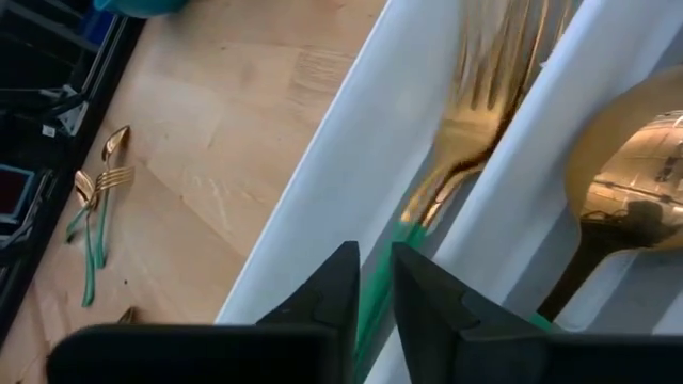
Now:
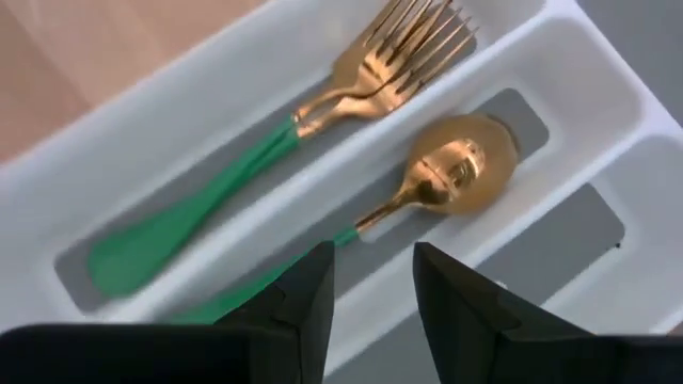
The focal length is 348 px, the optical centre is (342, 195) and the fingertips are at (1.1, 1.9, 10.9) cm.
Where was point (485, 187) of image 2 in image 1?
out of view
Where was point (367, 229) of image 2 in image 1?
[563, 313]
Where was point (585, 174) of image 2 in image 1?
out of view
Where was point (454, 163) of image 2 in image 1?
[664, 157]
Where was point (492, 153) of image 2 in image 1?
out of view
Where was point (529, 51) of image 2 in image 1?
out of view
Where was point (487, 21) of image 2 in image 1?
out of view
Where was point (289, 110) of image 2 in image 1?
[403, 206]
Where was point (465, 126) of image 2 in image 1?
[649, 97]
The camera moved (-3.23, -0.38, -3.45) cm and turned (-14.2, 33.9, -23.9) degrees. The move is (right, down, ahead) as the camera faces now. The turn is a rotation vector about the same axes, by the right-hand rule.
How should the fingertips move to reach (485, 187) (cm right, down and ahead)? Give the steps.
Same point in image 1: out of view, so can't triangulate
Depth ~ 15.7 cm
Right of the camera = (x - centre x) * depth / focal length = (485 - 342) * 15.7 / 348 = 6.5 cm
Down from the camera = (y - centre y) * depth / focal length = (187 - 195) * 15.7 / 348 = -0.4 cm
Offset = (right, down, depth) - fingertips = (6.5, -0.4, 15.7) - (1.1, 1.9, 10.9) = (5.4, -2.3, 4.8) cm
Between the fingers? no
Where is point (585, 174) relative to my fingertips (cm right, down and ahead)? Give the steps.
Same point in image 1: out of view, so can't triangulate
Depth ~ 13.5 cm
Right of the camera = (x - centre x) * depth / focal length = (585 - 342) * 13.5 / 348 = 9.4 cm
Down from the camera = (y - centre y) * depth / focal length = (174 - 195) * 13.5 / 348 = -0.8 cm
Offset = (right, down, depth) - fingertips = (9.4, -0.8, 13.5) - (1.1, 1.9, 10.9) = (8.3, -2.7, 2.6) cm
Between the fingers? no
